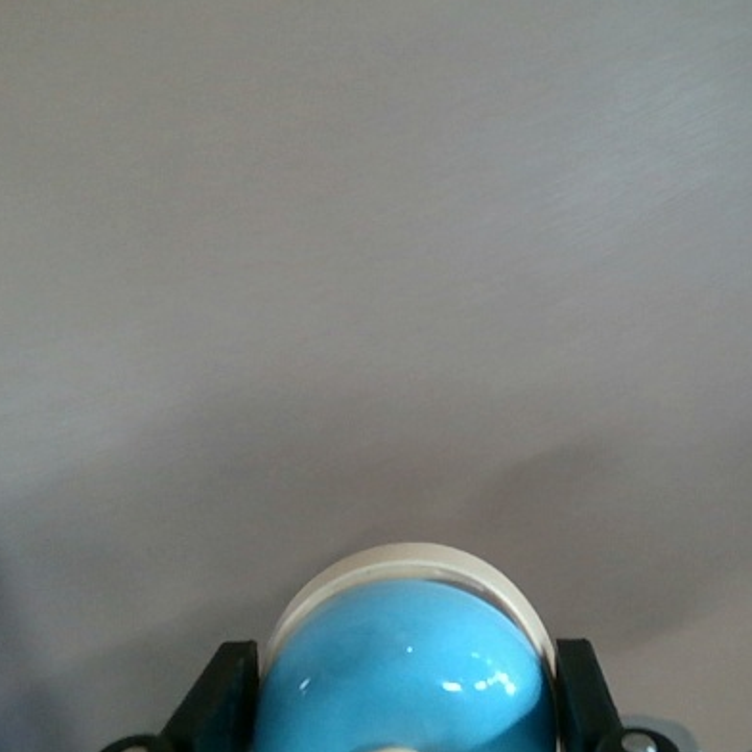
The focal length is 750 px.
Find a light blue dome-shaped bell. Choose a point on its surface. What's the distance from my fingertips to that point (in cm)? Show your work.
Where the fingertips would meet: at (404, 670), depth ~ 16.4 cm
Light blue dome-shaped bell: at (403, 743), depth ~ 12.3 cm
Ahead = object depth - fingertip depth = 12.3 - 16.4 = -4.1 cm
Right of the fingertips ~ 0.3 cm
Down from the fingertips ~ -0.3 cm
Distance = sqrt(ahead**2 + right**2 + down**2) = sqrt((-4.1)**2 + 0.3**2 + (-0.3)**2) = 4.1 cm
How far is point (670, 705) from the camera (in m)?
0.23
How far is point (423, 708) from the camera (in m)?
0.12
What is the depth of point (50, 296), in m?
0.22
